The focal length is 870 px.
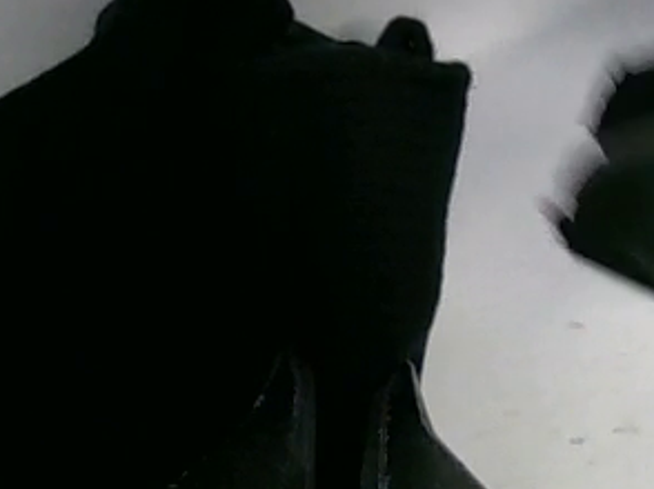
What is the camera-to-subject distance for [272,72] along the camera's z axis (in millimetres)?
140

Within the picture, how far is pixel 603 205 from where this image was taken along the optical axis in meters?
0.104

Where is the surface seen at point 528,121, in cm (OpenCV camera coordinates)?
(4.5, -2.8, 19.4)

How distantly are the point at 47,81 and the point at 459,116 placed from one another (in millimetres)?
66

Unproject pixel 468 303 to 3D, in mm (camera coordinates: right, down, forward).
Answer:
(32, 13, 192)

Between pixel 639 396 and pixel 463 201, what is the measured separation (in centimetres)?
9.0

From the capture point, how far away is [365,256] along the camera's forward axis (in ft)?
0.463

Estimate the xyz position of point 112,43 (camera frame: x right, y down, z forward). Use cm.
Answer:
(-3.4, -3.2, 14.2)

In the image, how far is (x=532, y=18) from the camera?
0.190m

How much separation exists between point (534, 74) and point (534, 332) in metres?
0.061

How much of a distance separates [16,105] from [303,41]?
4.8 centimetres

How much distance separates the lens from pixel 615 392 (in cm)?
22.7

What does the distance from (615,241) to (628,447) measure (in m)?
0.152

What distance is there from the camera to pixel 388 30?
0.168 meters

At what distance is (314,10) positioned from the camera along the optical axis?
16.0 cm

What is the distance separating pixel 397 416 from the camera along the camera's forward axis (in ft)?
0.362

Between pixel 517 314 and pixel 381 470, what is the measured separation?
0.116 metres

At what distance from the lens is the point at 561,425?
217mm
